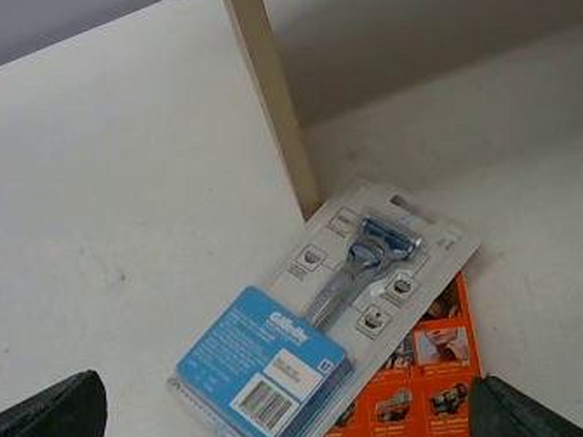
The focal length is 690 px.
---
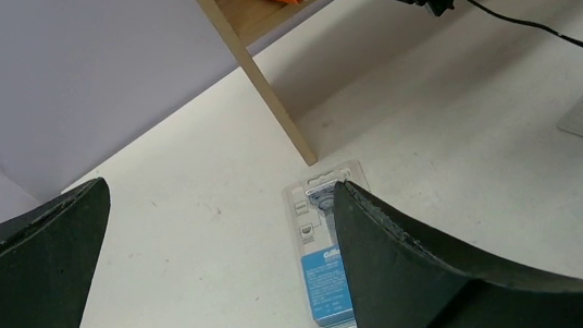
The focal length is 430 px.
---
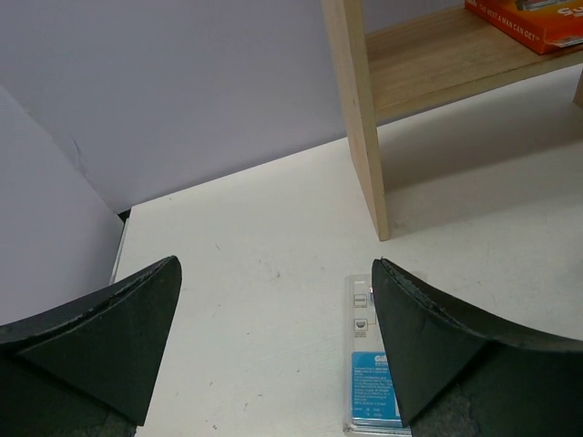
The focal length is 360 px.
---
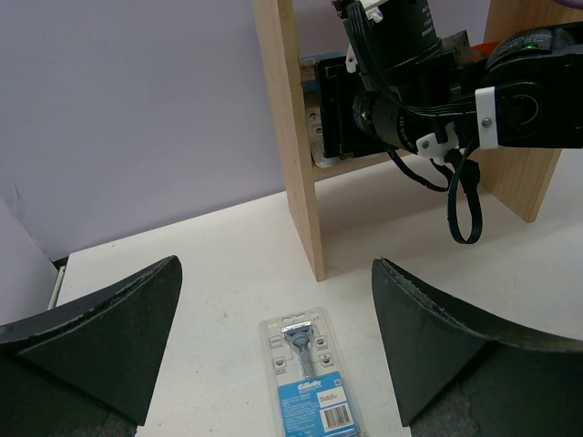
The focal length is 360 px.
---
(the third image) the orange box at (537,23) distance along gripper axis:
11.7 inches.
